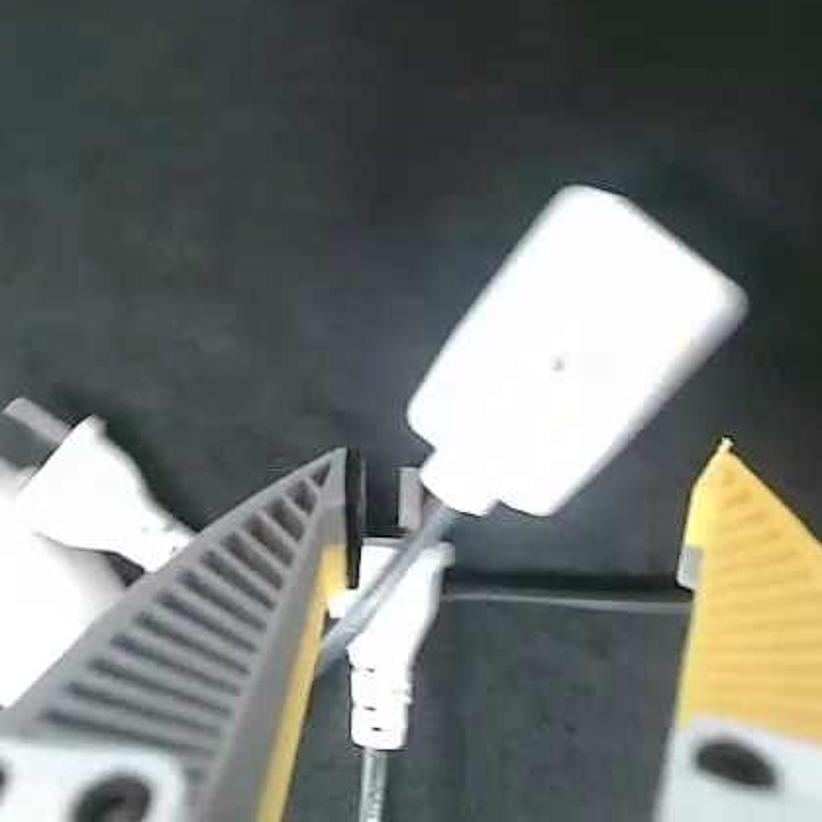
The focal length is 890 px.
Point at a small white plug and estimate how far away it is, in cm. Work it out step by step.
Pixel: (85, 499)
Endpoints: (36, 532), (122, 451)
Size in pixels = sqrt((122 - 36)^2 + (532 - 451)^2) = 118 px
Actual size: about 2.4 cm
Depth = focal length * actual size / size in pixels = 890 * 2.4 / 118 = 18.1 cm
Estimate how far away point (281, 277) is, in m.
0.176
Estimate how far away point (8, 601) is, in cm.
18.6
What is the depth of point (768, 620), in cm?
9.7
